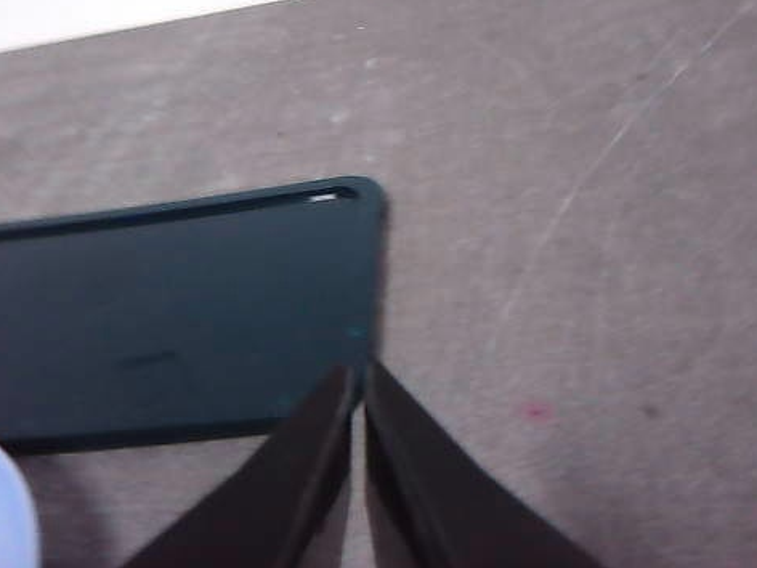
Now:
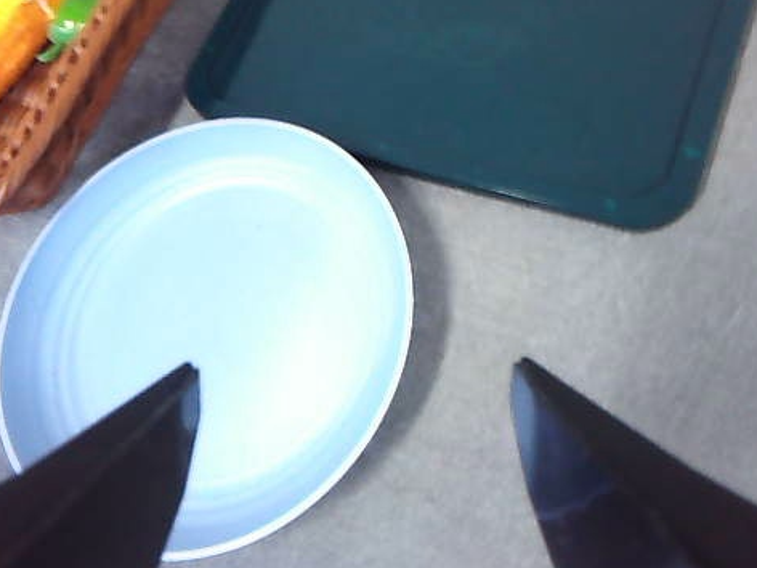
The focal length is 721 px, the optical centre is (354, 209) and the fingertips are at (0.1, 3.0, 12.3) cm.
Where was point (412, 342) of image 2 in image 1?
out of view
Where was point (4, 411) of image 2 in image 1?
out of view
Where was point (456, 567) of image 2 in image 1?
out of view
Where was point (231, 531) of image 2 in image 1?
out of view
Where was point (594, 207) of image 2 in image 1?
[268, 408]
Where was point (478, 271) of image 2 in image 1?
[146, 533]
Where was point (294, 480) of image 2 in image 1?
out of view
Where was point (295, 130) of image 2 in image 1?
out of view
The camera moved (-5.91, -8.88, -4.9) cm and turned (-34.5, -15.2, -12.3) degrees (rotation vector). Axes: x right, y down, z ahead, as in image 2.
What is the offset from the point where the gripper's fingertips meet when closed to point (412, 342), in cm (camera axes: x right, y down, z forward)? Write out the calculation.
Same point in image 1: out of view, so can't triangulate
Depth by eye ≈ 31.5 cm
Right of the camera = (x − centre x) × depth / focal length = (412 − 354) × 31.5 / 721 = 2.5 cm
Down from the camera = (y − centre y) × depth / focal length = (342 − 209) × 31.5 / 721 = 5.8 cm
Offset = (right, down, depth) − fingertips = (2.5, 5.8, 31.5) − (0.1, 3.0, 12.3) = (2.4, 2.8, 19.2) cm
Would the fingertips close on that exact spot? no
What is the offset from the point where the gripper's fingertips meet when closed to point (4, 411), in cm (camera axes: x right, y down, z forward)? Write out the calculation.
Same point in image 1: out of view, so can't triangulate
Depth by eye ≈ 32.3 cm
Right of the camera = (x − centre x) × depth / focal length = (4 − 354) × 32.3 / 721 = -15.7 cm
Down from the camera = (y − centre y) × depth / focal length = (411 − 209) × 32.3 / 721 = 9.0 cm
Offset = (right, down, depth) − fingertips = (-15.7, 9.0, 32.3) − (0.1, 3.0, 12.3) = (-15.8, 6.0, 20.0) cm
Would the fingertips close on that exact spot? no
